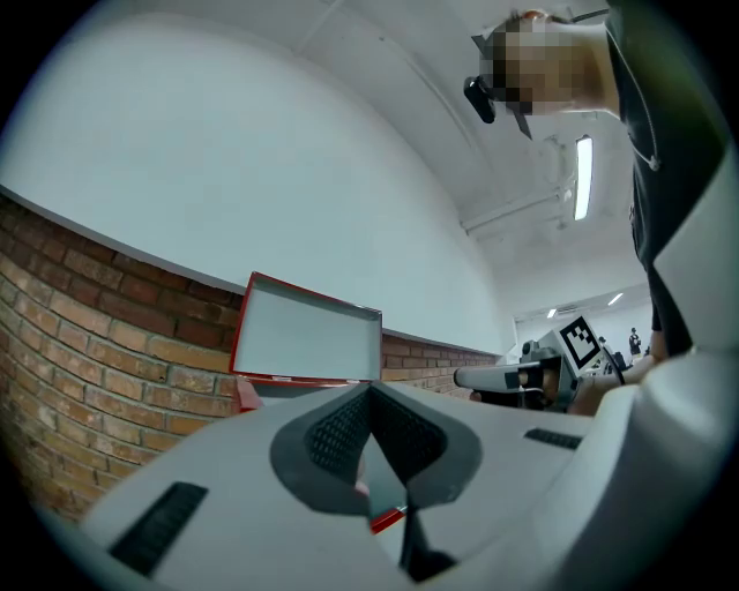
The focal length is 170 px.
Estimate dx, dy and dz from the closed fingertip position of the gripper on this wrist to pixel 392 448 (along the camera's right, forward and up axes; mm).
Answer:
(5, -27, -37)

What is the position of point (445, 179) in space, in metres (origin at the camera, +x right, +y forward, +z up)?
(0.831, 1.627, 1.282)

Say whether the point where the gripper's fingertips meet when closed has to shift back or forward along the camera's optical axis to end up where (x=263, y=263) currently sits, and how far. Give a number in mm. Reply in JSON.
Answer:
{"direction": "forward", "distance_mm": 241}

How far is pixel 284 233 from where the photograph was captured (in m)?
0.398

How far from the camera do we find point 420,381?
2.901 ft

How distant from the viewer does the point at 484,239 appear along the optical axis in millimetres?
2436

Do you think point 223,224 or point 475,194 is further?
point 475,194

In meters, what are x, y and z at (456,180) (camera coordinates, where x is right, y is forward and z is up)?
(0.968, 1.618, 1.283)

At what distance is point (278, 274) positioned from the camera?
0.372 metres

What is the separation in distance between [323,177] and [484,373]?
2.222 ft

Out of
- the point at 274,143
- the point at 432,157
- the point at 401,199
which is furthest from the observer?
the point at 432,157

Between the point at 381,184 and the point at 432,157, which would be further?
the point at 432,157

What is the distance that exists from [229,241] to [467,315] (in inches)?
57.53

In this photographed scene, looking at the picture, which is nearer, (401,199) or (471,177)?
(401,199)

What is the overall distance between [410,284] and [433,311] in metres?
0.226

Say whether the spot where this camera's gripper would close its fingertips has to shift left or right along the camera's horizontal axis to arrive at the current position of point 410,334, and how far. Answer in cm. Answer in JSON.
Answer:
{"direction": "right", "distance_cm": 15.5}

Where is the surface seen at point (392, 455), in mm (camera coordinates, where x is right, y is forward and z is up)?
(13, 81, -95)

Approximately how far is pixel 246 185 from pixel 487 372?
60.5cm

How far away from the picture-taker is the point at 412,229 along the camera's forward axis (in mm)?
888

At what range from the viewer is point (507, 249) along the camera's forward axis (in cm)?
258.5

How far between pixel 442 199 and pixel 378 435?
192.9 centimetres

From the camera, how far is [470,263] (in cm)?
171.5

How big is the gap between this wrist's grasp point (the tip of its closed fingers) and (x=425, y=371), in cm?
96.0

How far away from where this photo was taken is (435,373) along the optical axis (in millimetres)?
1014

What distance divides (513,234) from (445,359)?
8.321 ft

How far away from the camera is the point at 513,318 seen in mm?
2679

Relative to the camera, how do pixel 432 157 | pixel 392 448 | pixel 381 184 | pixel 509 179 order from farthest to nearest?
pixel 509 179 → pixel 432 157 → pixel 381 184 → pixel 392 448
